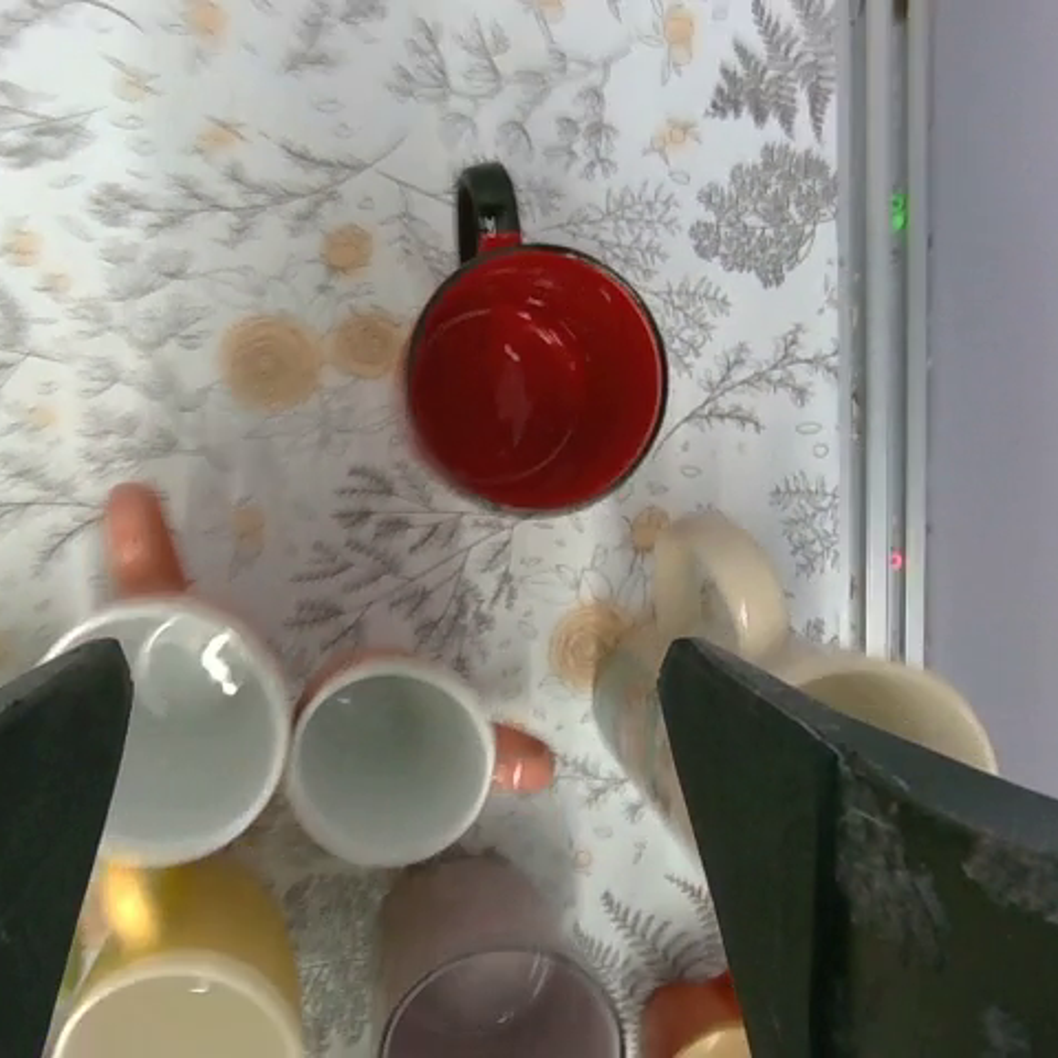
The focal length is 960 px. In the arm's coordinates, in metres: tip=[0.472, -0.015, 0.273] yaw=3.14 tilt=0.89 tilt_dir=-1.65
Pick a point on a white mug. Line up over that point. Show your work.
White mug: at (212, 710)
Going straight down, the gripper lands at: (347, 589)
Offset right in the image: about -0.047 m
Offset up in the image: about -0.038 m
Image right, in the arm's axes = (cos(yaw), sin(yaw)) = (cos(3.14), sin(3.14)) = (-1.000, 0.002)
Image up, in the arm's axes = (-sin(yaw), cos(yaw)) = (-0.002, -1.000)
Move = offset right * image right + offset up * image up = -0.047 * (-1.000, 0.002) + (-0.038) * (-0.002, -1.000) = (0.047, 0.038) m
Goal = tip + move = (0.472, -0.015) + (0.047, 0.038) = (0.519, 0.023) m
Length of the move = sqrt(0.047^2 + 0.038^2) = 0.060 m
Already lined up (within 0.02 m)? 0.060 >= 0.02, so no
